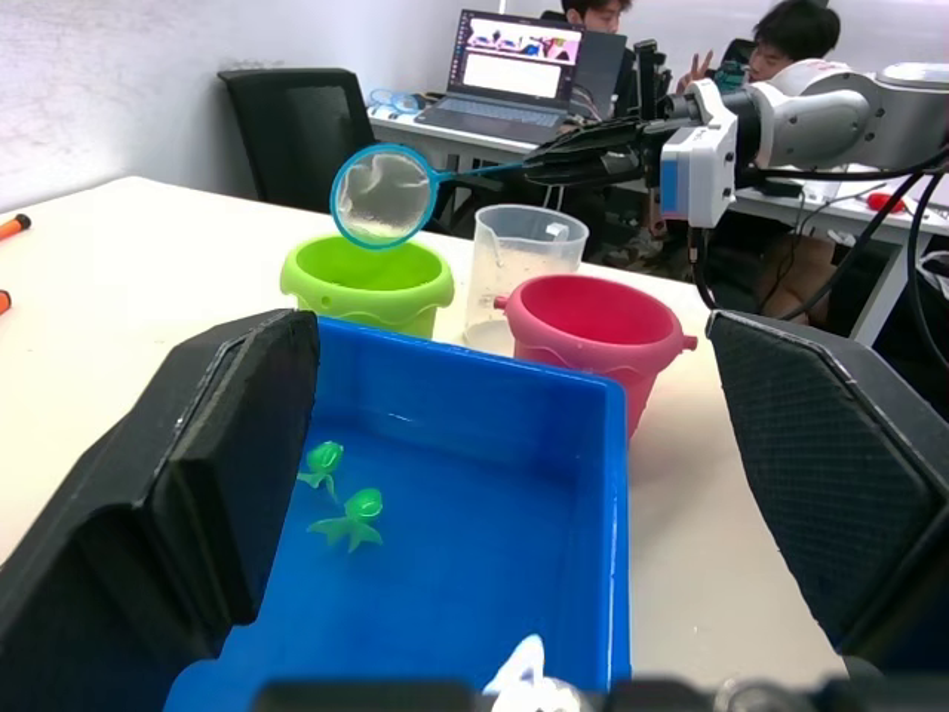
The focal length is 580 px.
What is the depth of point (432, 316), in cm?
37.9
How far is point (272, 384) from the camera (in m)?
0.073
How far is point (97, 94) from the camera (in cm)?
72.5
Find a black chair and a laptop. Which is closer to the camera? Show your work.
Black chair: pixel (304, 128), depth ≈ 105.8 cm
Laptop: pixel (519, 58), depth ≈ 142.2 cm
Depths: 105.8 < 142.2
Closer: black chair
